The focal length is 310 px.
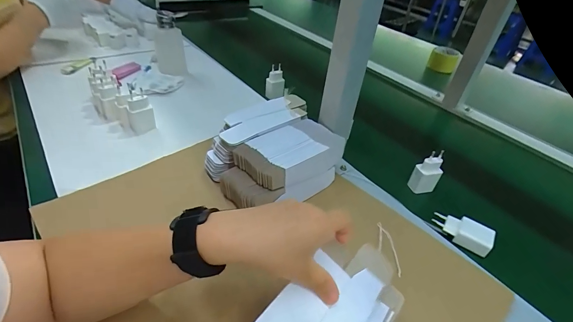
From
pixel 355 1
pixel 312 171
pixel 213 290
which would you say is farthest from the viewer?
pixel 312 171

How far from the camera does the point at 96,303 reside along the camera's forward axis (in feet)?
0.863

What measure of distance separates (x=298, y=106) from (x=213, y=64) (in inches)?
18.89

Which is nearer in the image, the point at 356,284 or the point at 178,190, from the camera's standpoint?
the point at 356,284

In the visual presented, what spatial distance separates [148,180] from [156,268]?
0.246 metres

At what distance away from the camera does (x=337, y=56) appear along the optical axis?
439 mm

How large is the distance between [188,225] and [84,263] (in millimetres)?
88

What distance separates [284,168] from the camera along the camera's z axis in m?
0.403

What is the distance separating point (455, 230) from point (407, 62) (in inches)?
41.38

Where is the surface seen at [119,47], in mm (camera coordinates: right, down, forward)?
(-468, -316, 856)

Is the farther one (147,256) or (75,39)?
(75,39)

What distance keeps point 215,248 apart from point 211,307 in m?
0.128

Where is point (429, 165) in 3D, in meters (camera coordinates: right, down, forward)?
(0.234, 0.008, 0.501)

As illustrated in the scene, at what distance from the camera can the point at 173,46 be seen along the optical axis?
29.01 inches

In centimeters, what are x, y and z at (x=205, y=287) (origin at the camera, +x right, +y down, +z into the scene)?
(-8.7, 13.7, 33.1)

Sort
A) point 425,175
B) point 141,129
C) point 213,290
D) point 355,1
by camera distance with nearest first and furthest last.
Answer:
1. point 213,290
2. point 355,1
3. point 425,175
4. point 141,129

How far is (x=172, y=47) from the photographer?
745 millimetres

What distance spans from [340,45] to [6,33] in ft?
2.819

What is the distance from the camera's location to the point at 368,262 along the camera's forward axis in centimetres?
30.9

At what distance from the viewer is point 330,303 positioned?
27.6 cm

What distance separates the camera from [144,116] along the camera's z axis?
1.765 ft

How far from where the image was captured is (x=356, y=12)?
0.394 metres

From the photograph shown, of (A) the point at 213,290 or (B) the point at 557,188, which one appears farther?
(B) the point at 557,188
